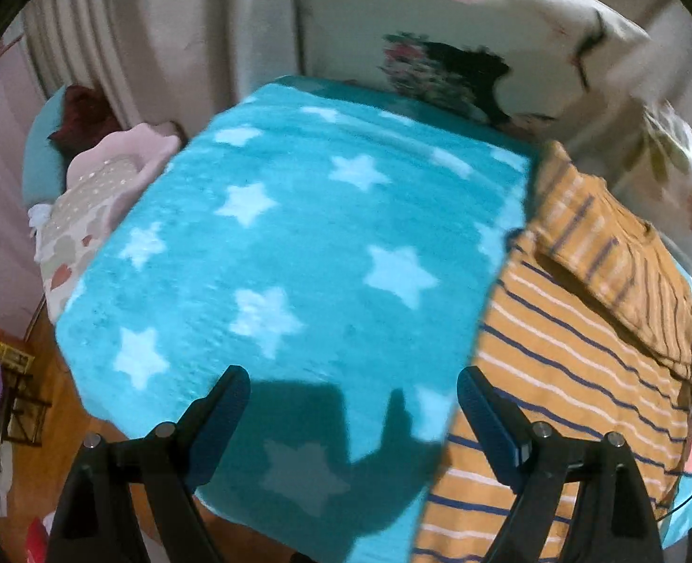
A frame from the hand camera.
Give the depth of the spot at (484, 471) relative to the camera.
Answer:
14.5cm
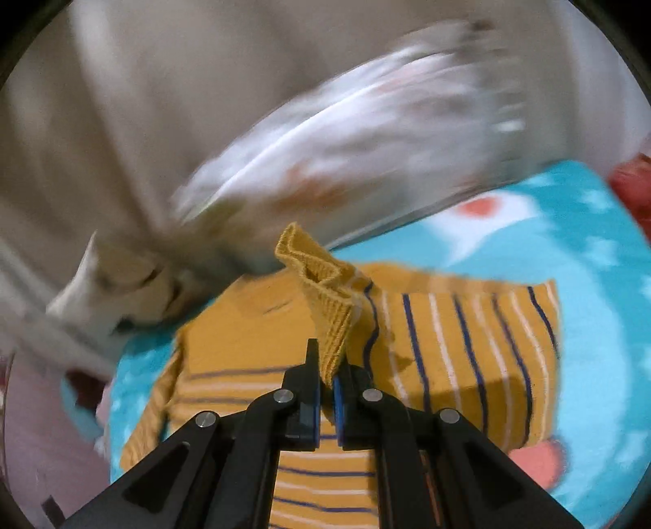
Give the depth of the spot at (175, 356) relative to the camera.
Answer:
37.9cm
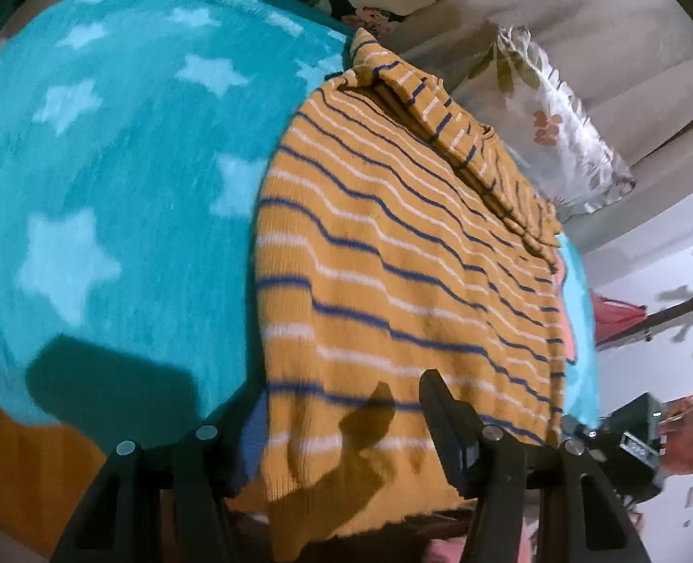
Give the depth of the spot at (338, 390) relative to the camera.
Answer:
11.9cm
